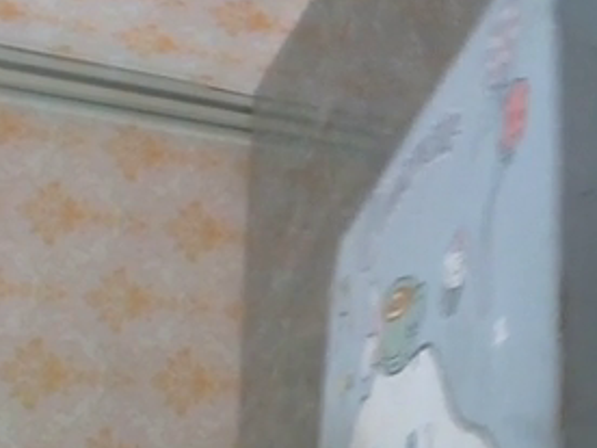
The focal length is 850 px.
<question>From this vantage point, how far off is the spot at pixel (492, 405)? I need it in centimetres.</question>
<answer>13.3</answer>
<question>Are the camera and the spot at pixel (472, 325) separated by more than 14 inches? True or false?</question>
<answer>False</answer>
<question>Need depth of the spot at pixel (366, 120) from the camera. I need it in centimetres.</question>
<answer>49.7</answer>
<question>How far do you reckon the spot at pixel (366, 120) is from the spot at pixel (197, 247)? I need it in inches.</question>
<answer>13.7</answer>
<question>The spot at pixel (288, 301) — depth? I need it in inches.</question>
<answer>23.6</answer>
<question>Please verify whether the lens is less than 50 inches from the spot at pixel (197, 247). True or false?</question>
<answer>True</answer>
